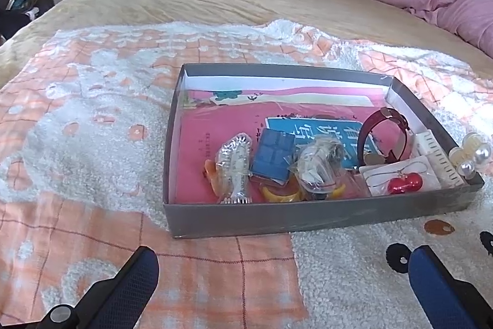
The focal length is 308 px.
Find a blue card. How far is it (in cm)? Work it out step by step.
Location: (273, 160)
Endpoints: (256, 149), (292, 160)
Span in pixels = √((292 − 256)² + (160 − 149)²) = 38 px
Physical span ≈ 3.1 cm
Distance = focal length × physical span / span in pixels = 308 × 3.1 / 38 = 25.1 cm
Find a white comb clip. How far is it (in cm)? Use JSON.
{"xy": [438, 158], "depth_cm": 28.4}
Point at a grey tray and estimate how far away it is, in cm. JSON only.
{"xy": [323, 215], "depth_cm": 23.3}
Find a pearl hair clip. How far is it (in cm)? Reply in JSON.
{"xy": [475, 152], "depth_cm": 26.5}
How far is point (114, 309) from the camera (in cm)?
7.2
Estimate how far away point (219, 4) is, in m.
0.766
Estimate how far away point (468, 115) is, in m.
0.455
